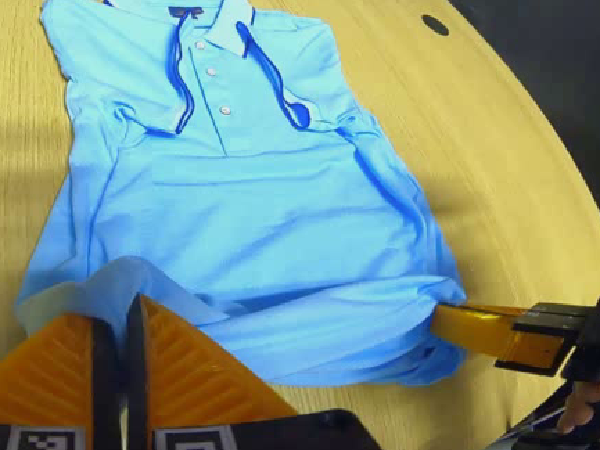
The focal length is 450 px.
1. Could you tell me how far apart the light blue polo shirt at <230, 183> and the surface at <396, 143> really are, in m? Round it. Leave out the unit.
0.21
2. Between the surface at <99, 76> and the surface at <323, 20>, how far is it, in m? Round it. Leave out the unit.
0.34
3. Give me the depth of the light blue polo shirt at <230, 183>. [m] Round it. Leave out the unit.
0.33
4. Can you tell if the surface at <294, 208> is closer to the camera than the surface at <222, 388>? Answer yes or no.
no
